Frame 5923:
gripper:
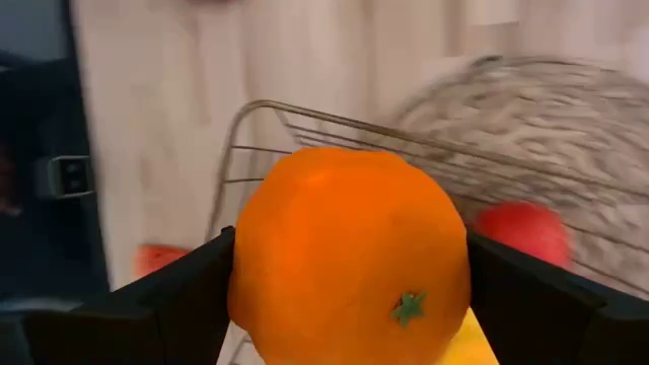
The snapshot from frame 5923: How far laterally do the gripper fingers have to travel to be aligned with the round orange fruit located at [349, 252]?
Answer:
Left by 0.2in.
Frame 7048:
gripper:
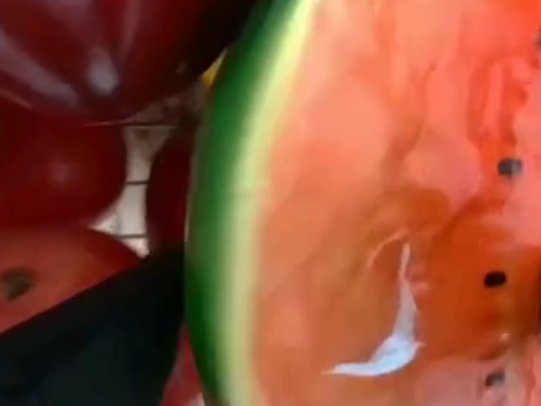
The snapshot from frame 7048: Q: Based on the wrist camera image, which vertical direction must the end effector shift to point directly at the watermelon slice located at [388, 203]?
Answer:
Up.
